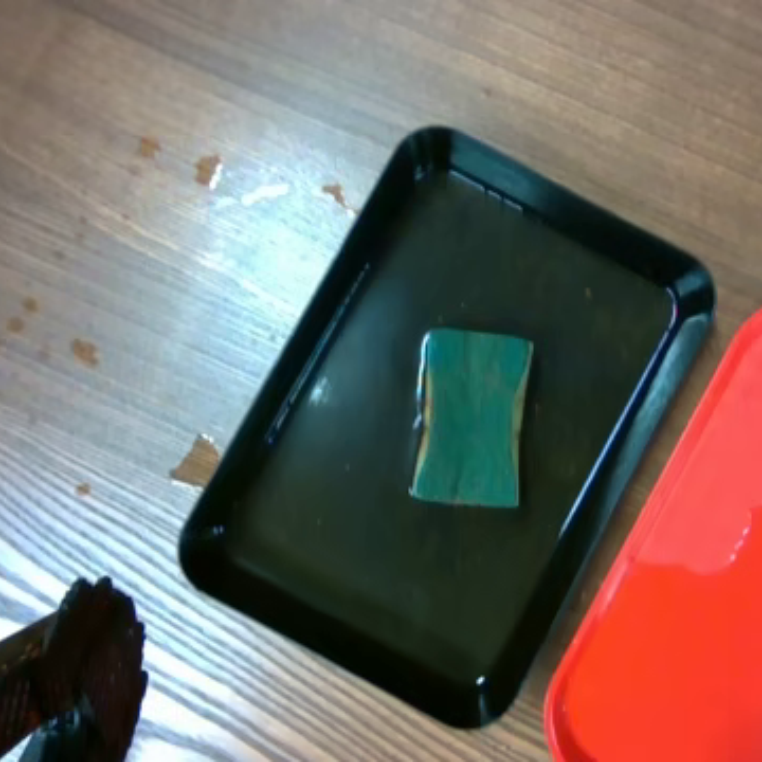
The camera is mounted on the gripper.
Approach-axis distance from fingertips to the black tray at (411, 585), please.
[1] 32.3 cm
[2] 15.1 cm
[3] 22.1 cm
3
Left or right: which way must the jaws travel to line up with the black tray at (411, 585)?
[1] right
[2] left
2
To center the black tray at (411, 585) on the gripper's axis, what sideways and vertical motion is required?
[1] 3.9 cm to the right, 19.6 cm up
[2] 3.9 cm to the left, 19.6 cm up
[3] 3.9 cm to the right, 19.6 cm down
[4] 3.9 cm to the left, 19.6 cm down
4
